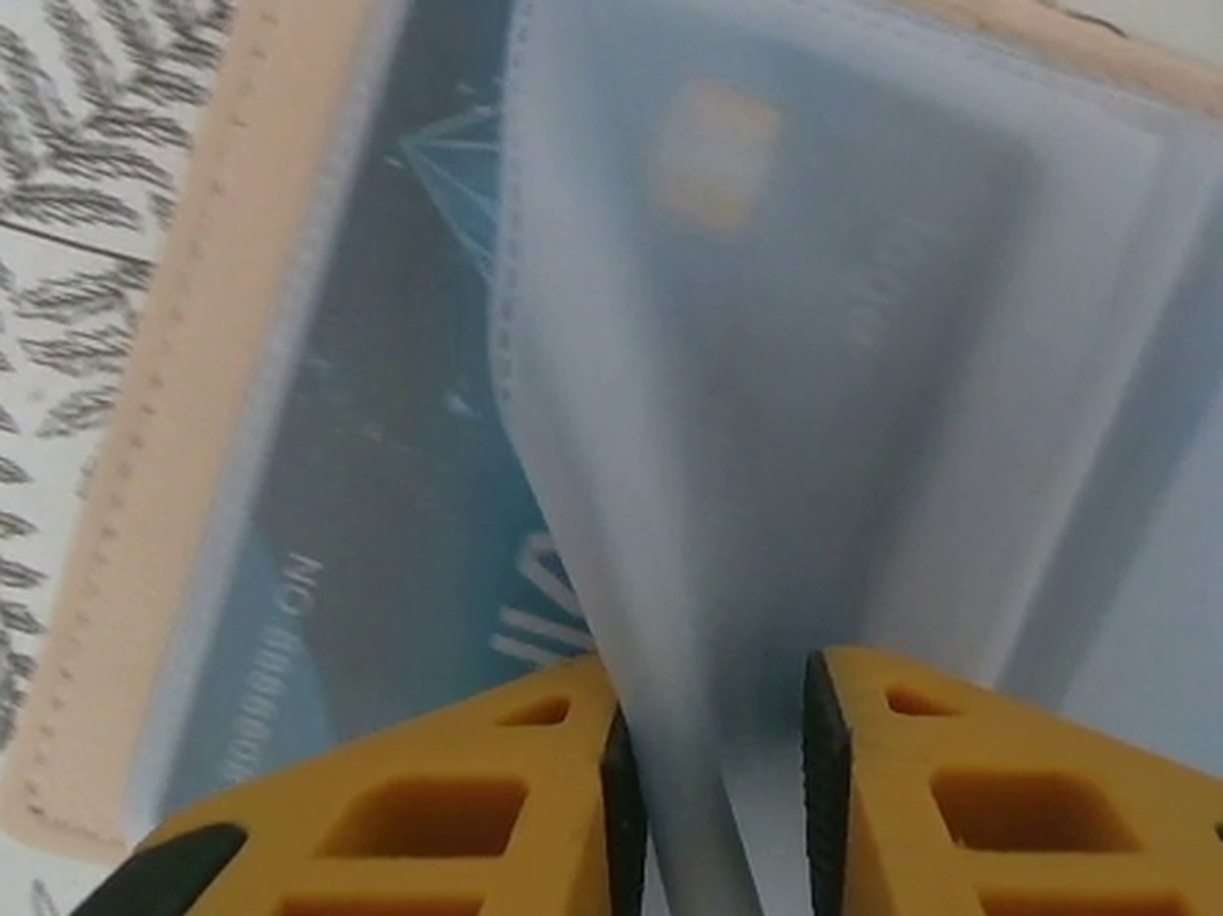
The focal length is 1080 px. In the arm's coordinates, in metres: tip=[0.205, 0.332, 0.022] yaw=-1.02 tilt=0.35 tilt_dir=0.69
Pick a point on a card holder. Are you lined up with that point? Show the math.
Card holder: pixel (157, 371)
Going straight down, the gripper lands at: (733, 650)
Error right in the image ~ -0.054 m
Error up in the image ~ 0.027 m
Image right, in the arm's axes = (cos(yaw), sin(yaw)) = (cos(-1.02), sin(-1.02)) = (0.523, -0.852)
Image up, in the arm's axes = (-sin(yaw), cos(yaw)) = (0.852, 0.523)
Move = error right * image right + error up * image up = -0.054 * (0.523, -0.852) + 0.027 * (0.852, 0.523) = (-0.005, 0.060) m
Target = tip + move = (0.205, 0.332) + (-0.005, 0.060) = (0.200, 0.392) m
Distance to move = sqrt((-0.005)**2 + 0.060**2) = 0.060 m
Lined up (within 0.02 m)? 0.060 >= 0.02, so no
